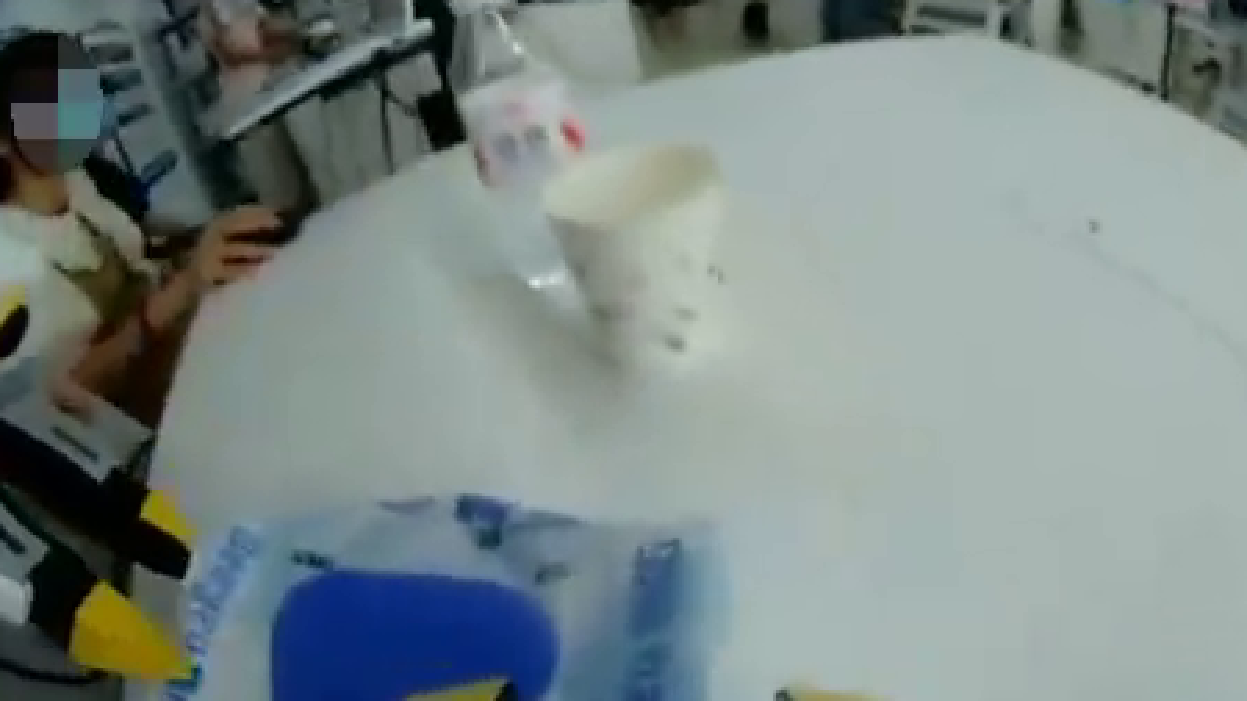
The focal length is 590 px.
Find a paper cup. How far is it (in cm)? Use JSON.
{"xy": [624, 245], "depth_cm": 19.3}
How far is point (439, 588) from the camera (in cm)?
18.0
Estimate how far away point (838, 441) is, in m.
0.205
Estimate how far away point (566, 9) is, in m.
1.607
